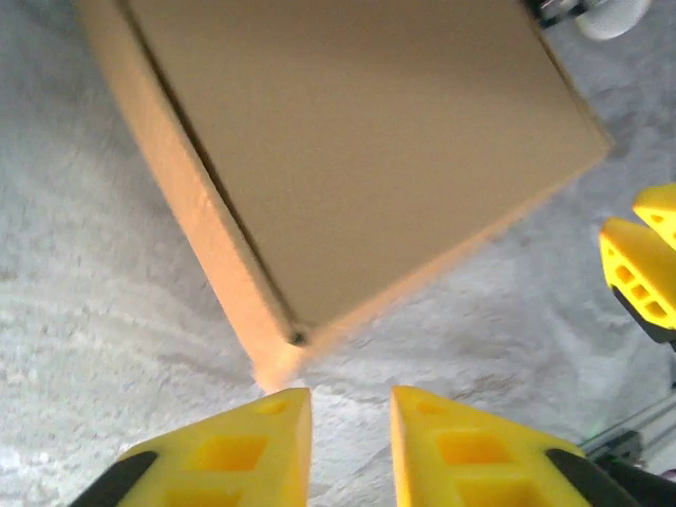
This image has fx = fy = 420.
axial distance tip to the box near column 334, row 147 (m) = 0.072
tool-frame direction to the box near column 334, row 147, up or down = up
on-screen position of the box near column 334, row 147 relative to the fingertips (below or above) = above
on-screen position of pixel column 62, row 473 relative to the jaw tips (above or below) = below
